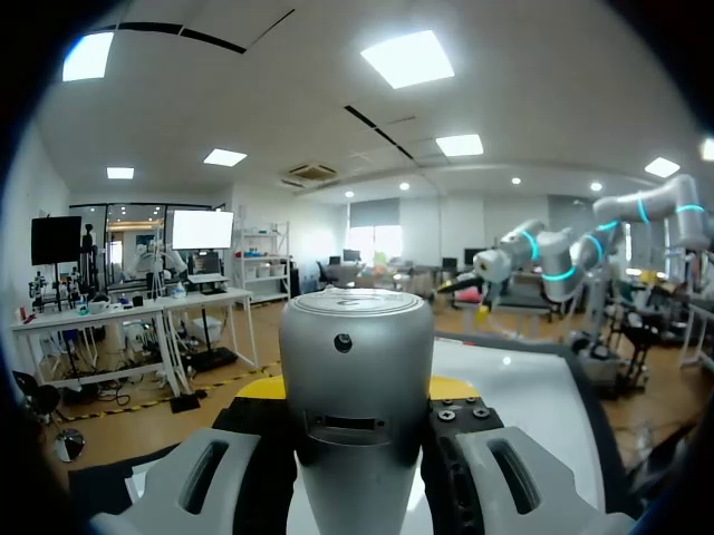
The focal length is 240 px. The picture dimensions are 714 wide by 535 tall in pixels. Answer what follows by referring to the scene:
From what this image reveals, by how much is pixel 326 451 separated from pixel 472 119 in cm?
302.4

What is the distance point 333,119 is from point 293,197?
10.714ft

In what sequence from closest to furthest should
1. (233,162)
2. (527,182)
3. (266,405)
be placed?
(266,405), (233,162), (527,182)

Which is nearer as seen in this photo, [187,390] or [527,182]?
[187,390]

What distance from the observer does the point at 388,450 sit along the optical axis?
0.064m

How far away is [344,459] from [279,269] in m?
5.185

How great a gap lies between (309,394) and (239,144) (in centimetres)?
359.0

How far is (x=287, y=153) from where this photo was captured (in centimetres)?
314.4

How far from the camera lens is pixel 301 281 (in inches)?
221.28

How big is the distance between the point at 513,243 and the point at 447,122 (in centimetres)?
250.9

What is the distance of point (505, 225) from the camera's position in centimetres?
436.7

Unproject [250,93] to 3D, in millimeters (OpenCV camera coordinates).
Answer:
(-1072, -1752, 1565)

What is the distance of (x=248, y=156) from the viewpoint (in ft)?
10.056

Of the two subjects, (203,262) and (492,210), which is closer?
(203,262)

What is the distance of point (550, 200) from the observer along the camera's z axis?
379.9cm

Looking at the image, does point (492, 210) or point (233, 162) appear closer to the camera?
point (233, 162)

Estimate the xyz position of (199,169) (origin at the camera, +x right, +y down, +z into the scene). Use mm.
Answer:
(-2875, -1866, 3127)

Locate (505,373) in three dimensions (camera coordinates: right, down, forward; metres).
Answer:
(0.371, 0.255, 0.492)

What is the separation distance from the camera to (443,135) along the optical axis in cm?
259.2

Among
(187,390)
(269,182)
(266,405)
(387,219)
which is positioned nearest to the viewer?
(266,405)

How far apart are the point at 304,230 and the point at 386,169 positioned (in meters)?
2.532

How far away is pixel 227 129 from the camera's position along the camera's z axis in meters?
2.154

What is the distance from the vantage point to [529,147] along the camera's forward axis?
236.2cm
